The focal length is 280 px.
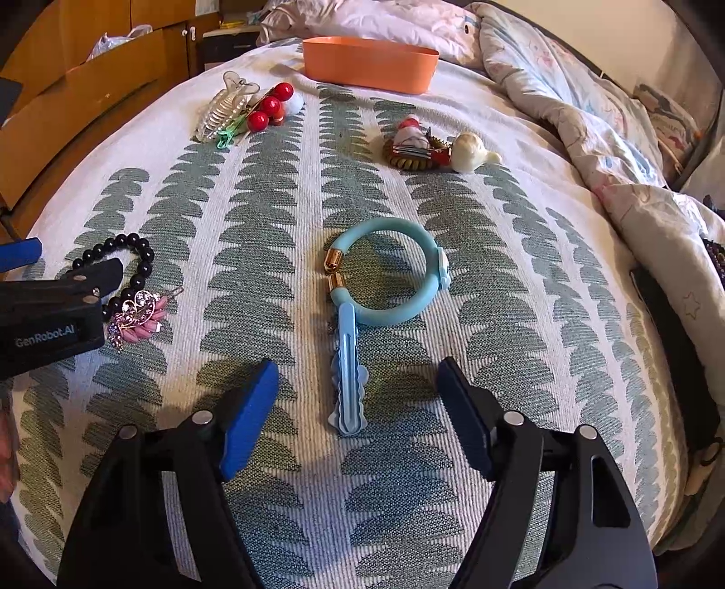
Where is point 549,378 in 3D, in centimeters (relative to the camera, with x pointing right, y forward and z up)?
(9.9, 11.4, -4.5)

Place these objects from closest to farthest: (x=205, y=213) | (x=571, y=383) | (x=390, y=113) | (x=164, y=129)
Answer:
1. (x=571, y=383)
2. (x=205, y=213)
3. (x=164, y=129)
4. (x=390, y=113)

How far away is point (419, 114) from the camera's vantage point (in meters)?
0.263

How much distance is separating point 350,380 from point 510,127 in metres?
0.434

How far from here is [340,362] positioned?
0.115m

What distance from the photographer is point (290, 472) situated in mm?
91

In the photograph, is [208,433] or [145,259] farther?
[145,259]

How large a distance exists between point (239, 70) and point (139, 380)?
0.469 metres

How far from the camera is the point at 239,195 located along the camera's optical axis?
170mm

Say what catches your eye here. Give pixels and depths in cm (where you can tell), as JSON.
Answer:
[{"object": "pink jewelled brooch", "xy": [136, 317], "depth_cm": 10.8}, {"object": "light blue hair clip", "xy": [348, 372], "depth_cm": 11.3}, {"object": "crumpled duvet", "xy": [567, 91]}, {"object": "light blue bangle", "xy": [394, 277]}, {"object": "orange bin", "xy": [369, 64], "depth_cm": 28.4}, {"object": "Santa-figure clip", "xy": [415, 143], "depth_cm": 19.3}]

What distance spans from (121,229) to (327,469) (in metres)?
0.191

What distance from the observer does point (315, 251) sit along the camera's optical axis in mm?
154

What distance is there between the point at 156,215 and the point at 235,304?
97mm

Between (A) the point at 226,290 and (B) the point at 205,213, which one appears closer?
(A) the point at 226,290

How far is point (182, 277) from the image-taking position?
5.21 inches

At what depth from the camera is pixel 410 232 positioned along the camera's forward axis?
0.144m

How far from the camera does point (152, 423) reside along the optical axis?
89 mm

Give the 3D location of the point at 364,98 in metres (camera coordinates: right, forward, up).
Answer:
(0.007, 0.266, 0.220)
